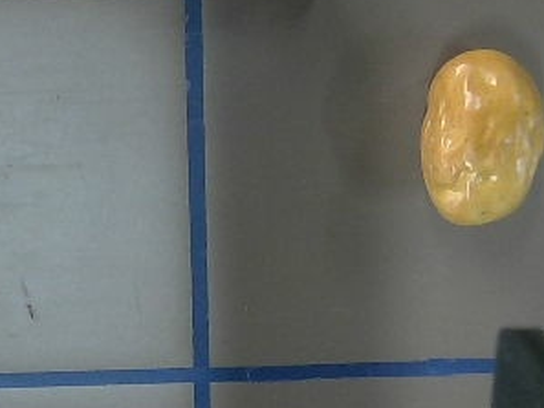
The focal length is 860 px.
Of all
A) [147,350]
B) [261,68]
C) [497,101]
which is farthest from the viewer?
[147,350]

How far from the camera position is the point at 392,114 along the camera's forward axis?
49.7 cm

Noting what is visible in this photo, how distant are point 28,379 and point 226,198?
165mm

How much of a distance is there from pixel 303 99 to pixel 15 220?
181 mm

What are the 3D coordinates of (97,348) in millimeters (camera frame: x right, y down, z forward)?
(-105, 87, 516)

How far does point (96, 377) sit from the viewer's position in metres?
0.521

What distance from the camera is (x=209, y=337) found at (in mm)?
521

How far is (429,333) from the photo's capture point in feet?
1.755

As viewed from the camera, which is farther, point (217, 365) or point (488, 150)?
point (217, 365)

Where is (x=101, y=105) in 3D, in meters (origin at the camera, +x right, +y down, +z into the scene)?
(-0.096, -0.056, 0.478)

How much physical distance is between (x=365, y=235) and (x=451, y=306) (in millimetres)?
69

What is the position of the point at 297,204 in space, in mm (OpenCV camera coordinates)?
(14, 0, 505)

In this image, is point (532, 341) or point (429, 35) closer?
point (532, 341)

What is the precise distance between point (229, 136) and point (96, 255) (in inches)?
4.17

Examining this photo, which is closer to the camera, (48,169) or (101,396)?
(48,169)

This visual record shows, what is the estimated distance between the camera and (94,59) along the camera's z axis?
0.470m

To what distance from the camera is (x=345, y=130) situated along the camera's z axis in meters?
0.496

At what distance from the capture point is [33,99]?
473mm

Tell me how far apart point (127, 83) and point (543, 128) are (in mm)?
224

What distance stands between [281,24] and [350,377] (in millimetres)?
218

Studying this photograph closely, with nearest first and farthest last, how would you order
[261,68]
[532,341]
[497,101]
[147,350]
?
[532,341] < [497,101] < [261,68] < [147,350]

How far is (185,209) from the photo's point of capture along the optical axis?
49.9cm

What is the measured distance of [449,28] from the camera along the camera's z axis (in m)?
0.487
